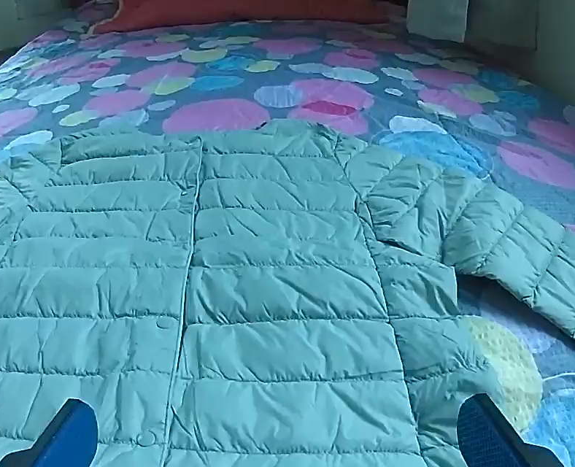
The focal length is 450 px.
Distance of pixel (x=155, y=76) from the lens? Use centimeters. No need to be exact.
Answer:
roughly 83 cm
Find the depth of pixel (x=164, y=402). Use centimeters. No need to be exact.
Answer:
roughly 25 cm
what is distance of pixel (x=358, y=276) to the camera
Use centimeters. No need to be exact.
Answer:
roughly 34 cm
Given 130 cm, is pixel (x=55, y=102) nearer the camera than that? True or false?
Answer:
true
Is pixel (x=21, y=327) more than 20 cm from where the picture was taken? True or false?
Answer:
true
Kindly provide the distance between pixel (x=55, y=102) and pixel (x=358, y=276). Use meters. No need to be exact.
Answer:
roughly 0.70 m
